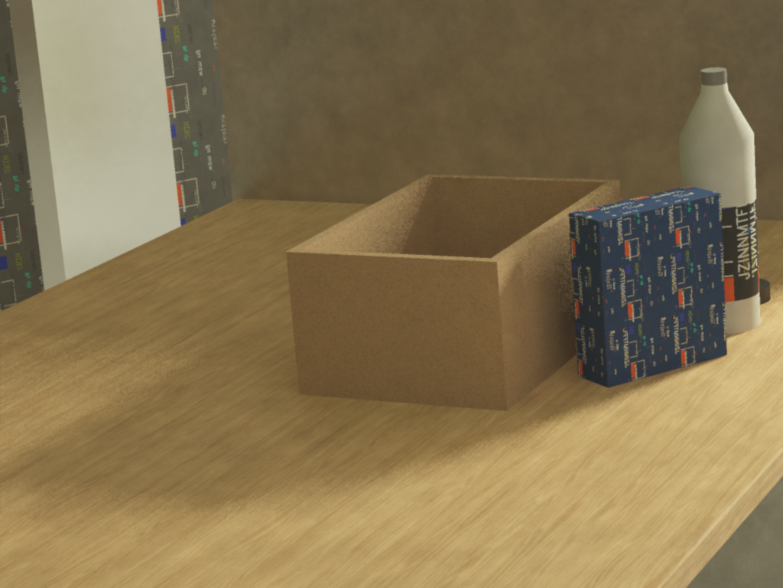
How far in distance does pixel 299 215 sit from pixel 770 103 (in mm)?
748

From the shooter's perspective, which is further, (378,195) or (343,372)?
(378,195)

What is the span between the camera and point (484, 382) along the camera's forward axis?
246.6 cm

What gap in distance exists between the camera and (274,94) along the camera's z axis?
137.30 inches

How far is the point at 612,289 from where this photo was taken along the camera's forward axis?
8.164ft

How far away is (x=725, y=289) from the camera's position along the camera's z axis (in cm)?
265.6

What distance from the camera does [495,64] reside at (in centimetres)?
330.3

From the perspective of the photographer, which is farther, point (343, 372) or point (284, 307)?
point (284, 307)

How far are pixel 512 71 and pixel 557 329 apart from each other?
0.798 meters

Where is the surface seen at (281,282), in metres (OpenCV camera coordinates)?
(-0.151, -0.016, 3.061)

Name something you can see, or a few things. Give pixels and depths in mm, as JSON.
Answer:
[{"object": "box", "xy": [648, 285], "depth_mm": 2513}]

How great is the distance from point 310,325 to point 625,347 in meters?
0.358

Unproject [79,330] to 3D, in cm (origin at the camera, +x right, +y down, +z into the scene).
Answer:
(-40.5, 4.7, 290.9)

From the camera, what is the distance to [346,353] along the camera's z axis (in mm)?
2534

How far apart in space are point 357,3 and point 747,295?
0.961 meters

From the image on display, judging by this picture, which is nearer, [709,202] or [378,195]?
[709,202]

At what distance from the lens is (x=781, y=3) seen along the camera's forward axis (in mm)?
3081

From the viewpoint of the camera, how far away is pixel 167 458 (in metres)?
2.399
